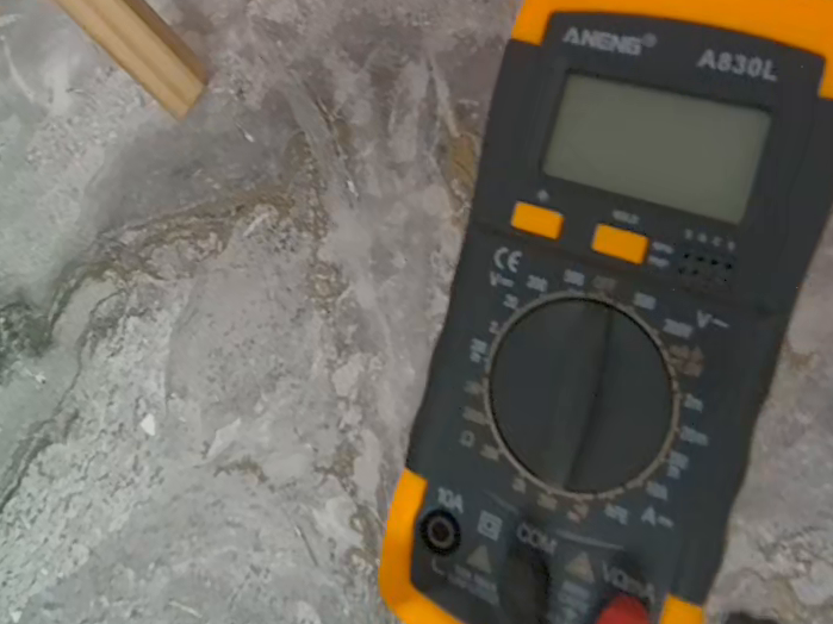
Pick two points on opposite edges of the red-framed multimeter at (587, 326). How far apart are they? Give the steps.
Actual span ≈ 6.4 cm
Edges: (453, 286), (769, 381)
Span in pixels = sqrt((769 - 453)^2 + (381 - 286)^2) = 330 px
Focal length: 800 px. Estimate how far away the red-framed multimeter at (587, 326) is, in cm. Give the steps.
Depth = focal length * actual span / span in pixels = 800 * 6.4 / 330 = 15.5 cm
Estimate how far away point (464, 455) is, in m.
0.171
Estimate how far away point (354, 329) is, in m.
0.222
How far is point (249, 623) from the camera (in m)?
0.224
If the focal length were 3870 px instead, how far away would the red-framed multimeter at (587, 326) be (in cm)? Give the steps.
Depth = focal length * actual span / span in pixels = 3870 * 6.4 / 330 = 75.1 cm
